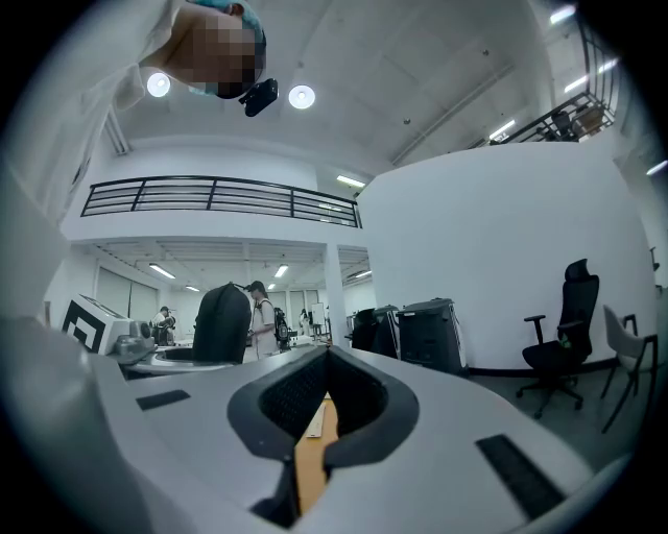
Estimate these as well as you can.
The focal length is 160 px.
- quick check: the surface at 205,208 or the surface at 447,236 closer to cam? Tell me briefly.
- the surface at 447,236
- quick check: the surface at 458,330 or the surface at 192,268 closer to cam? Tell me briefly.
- the surface at 458,330
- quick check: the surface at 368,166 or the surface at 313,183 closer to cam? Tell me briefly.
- the surface at 313,183
